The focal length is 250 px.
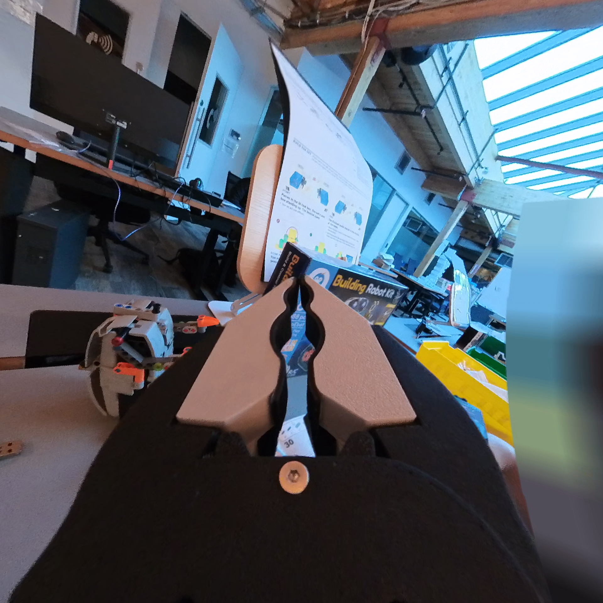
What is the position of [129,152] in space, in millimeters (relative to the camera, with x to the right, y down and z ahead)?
(-860, -743, 1263)

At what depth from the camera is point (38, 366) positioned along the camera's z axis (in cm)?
29.4

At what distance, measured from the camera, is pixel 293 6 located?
3638 mm

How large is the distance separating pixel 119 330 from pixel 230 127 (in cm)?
480.2

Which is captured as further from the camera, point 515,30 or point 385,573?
point 515,30

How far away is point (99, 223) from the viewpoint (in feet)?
5.88

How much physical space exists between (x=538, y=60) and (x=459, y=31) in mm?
2948

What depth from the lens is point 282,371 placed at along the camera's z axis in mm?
77

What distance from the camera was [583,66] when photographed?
3.63 metres

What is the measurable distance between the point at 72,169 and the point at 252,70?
3.94m

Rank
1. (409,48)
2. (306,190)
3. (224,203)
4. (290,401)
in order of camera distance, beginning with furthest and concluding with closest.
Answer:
(409,48)
(224,203)
(306,190)
(290,401)

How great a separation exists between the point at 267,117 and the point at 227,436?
5123 millimetres

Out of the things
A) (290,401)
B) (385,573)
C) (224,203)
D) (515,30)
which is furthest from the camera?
(515,30)

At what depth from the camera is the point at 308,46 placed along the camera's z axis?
134.67 inches

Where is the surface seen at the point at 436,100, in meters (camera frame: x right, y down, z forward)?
(1.968, -2.935, 3.692)

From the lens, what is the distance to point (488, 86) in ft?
14.46

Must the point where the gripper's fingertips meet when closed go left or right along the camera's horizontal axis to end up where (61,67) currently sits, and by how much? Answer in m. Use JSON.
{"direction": "left", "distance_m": 0.937}

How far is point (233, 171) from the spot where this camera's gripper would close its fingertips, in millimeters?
4903

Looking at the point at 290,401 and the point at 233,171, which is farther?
the point at 233,171

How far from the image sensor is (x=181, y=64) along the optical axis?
3296 millimetres

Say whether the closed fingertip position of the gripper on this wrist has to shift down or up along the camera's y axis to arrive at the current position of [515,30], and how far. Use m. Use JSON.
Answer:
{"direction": "up", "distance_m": 2.133}

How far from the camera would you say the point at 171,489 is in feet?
0.16

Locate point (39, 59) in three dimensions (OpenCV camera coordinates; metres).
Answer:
(-0.987, -0.913, 0.953)

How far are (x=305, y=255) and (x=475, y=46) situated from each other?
5.52 meters

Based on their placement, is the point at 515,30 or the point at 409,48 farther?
the point at 409,48

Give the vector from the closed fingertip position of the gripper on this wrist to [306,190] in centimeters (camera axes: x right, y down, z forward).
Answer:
(0.9, -18.1, 29.4)

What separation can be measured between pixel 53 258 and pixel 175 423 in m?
1.55
